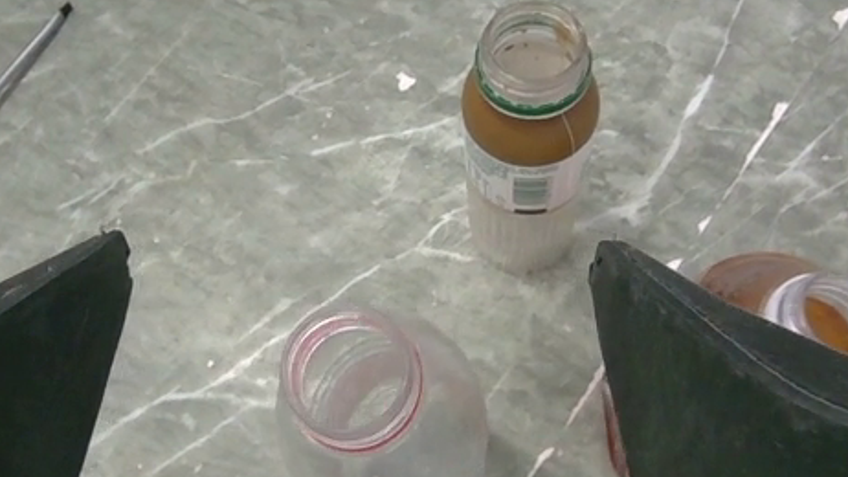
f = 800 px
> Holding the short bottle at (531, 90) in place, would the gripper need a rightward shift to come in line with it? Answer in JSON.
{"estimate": true}
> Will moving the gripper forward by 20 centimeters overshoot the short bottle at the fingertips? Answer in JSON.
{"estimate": true}
